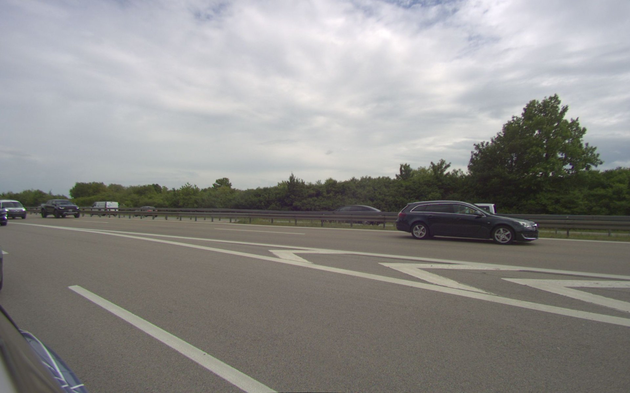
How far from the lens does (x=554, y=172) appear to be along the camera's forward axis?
95.2 feet

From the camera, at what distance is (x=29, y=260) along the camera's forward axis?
8510 mm

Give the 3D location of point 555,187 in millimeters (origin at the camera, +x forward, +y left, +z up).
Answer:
(31027, -23280, 754)

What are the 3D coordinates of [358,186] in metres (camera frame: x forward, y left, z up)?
(41.89, -6.23, 1.11)

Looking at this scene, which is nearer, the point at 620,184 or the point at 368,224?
the point at 368,224

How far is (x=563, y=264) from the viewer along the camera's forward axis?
289 inches

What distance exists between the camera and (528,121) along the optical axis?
34.1 metres

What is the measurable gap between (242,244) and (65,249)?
5573 mm

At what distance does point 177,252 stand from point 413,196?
1257 inches

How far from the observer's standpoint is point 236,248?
33.7ft

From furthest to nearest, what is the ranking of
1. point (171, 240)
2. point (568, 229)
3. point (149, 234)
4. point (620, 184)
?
point (620, 184) > point (149, 234) > point (568, 229) > point (171, 240)

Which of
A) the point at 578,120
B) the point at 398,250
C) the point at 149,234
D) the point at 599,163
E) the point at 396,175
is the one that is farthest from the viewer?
the point at 396,175

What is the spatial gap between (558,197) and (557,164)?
2852 millimetres

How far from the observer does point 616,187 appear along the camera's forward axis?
27.0m

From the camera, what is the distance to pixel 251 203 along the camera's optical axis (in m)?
48.4

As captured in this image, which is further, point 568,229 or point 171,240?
point 568,229

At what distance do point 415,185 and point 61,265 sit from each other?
117 ft

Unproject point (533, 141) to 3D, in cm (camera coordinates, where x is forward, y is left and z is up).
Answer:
(3031, -2067, 487)

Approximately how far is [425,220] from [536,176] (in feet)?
81.8

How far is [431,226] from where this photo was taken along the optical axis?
12.1 meters

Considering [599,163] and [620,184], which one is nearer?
[620,184]

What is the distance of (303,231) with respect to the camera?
1747 centimetres

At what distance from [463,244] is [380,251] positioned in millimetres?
3499
